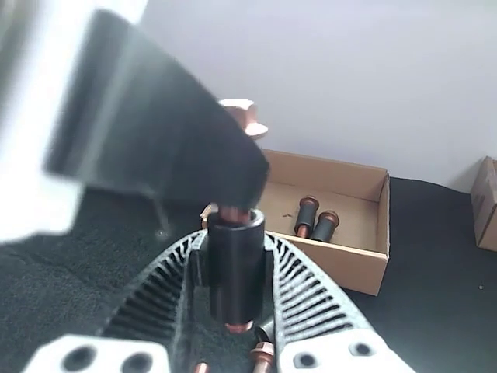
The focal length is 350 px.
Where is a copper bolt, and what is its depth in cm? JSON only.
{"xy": [262, 353], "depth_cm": 23.3}
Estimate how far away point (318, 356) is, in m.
0.075
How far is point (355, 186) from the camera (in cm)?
40.2
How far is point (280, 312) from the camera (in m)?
0.092
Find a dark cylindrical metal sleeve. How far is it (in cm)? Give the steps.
Location: (235, 248)
Edges: (208, 267), (265, 267)
Span in the image = 265 - 208 = 57 px
Physical span: about 1.9 cm
Distance from the camera = focal length * physical span / span in the image = 350 * 1.9 / 57 = 11.7 cm
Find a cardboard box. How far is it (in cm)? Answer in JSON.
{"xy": [351, 189], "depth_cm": 40.5}
